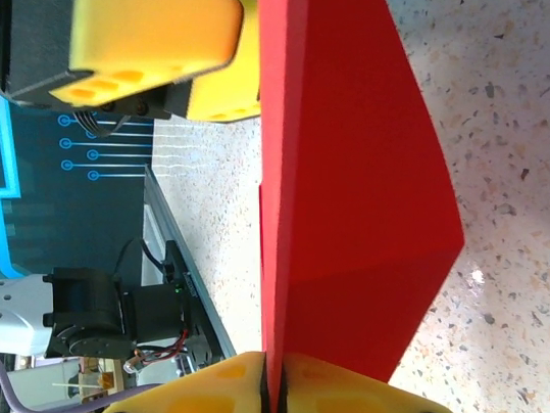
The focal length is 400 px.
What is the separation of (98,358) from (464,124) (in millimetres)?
390

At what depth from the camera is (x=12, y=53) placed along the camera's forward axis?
11.2 centimetres

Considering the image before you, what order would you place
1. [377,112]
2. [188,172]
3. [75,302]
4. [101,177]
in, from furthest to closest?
[101,177], [188,172], [75,302], [377,112]

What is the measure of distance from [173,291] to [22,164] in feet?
1.205

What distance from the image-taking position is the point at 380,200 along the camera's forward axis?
0.099 meters

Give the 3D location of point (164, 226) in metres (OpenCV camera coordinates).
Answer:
(-0.160, 0.029, 0.578)

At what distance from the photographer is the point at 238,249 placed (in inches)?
12.98

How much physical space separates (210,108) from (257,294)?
17.5 cm

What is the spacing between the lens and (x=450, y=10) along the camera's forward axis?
143 millimetres

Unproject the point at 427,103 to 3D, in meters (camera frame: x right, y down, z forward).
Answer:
(0.057, -0.039, 0.153)

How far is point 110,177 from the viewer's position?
2.234 feet

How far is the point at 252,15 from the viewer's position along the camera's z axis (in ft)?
0.454

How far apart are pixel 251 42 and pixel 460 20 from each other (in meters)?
0.072

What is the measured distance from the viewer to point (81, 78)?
0.099 meters

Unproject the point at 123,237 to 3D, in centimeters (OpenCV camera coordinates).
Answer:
(-28.6, 5.9, 74.9)

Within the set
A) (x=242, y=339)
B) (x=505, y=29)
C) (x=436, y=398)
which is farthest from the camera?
(x=242, y=339)

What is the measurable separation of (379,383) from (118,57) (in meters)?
0.091

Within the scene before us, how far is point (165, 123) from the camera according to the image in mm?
550

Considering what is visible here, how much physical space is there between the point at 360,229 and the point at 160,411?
0.061 meters

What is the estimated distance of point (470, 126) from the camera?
0.137m

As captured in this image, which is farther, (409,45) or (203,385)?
(409,45)

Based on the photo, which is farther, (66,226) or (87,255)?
(87,255)

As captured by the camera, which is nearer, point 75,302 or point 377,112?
point 377,112
